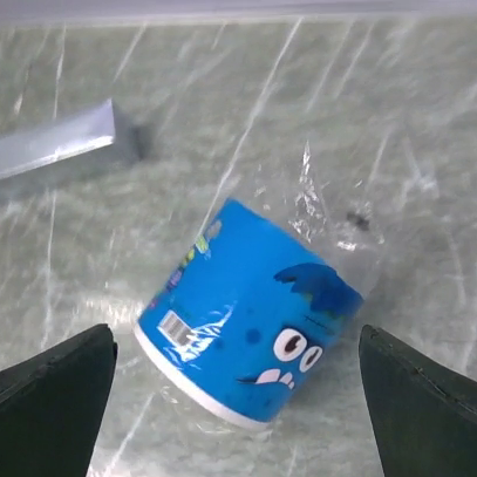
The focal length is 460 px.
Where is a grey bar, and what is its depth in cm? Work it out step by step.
Pixel: (38, 145)
Endpoints: (38, 126), (57, 185)
Size in the image = √((57 - 38)² + (185 - 126)²) = 62 px
Real size ≈ 5.4 cm
Depth = focal length × real size / size in the image = 460 × 5.4 / 62 = 40.1 cm
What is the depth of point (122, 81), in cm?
43.4
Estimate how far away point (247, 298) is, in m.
0.255
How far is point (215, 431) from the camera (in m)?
0.355
